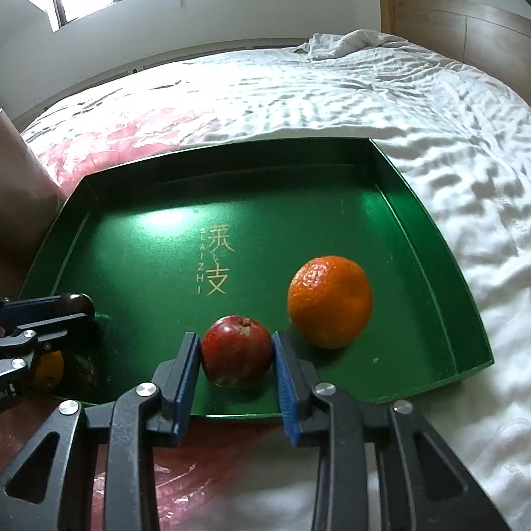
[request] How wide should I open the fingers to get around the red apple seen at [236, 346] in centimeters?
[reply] 3.1
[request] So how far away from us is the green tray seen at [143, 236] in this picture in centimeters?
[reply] 20.6
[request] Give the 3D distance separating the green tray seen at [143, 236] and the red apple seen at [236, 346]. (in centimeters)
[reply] 14.0
